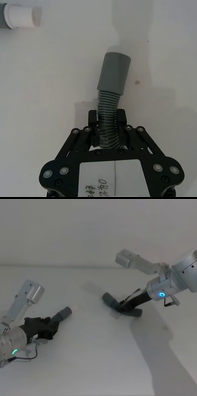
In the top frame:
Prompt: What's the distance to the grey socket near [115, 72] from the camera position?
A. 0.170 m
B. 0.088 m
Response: A

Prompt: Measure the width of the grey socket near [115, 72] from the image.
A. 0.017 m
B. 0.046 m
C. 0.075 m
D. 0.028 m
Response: D

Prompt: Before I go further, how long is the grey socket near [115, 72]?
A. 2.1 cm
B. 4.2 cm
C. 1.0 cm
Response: B

